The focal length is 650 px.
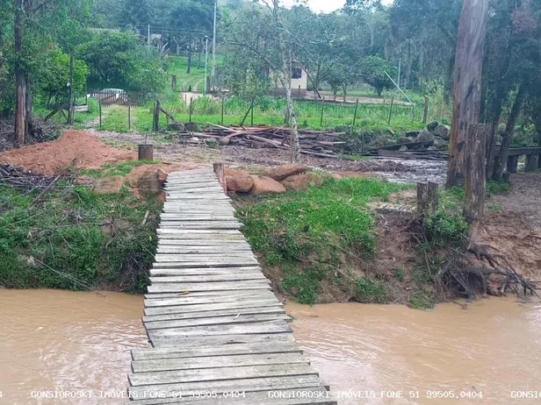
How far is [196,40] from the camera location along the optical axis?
157ft

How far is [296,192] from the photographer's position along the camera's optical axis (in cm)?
1162

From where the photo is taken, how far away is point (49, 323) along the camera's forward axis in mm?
8525

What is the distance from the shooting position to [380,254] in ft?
34.2

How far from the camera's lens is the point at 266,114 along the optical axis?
25.3 metres

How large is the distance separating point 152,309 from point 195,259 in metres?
1.29

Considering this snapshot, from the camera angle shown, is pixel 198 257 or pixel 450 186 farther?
pixel 450 186

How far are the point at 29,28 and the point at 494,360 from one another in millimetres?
11695

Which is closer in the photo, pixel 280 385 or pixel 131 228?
pixel 280 385

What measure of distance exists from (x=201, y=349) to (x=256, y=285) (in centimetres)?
148

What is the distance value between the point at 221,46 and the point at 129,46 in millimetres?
13191

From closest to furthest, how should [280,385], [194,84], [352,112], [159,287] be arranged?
[280,385] → [159,287] → [352,112] → [194,84]

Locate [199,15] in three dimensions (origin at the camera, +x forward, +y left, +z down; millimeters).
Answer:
(46371, 5097, -13501)

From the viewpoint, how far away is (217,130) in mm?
20073

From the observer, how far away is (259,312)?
19.6ft

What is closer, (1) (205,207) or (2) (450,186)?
(1) (205,207)

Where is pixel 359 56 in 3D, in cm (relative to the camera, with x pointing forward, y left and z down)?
(3369, -455, -751)

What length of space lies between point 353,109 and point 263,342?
23.5 meters

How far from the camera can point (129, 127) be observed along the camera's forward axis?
2096 cm

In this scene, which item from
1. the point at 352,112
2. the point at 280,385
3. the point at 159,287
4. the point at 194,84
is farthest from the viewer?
the point at 194,84

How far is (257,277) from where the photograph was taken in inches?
270

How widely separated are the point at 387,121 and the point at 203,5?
26.3 meters

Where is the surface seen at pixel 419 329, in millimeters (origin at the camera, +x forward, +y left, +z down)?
(9040, -2027, 1736)
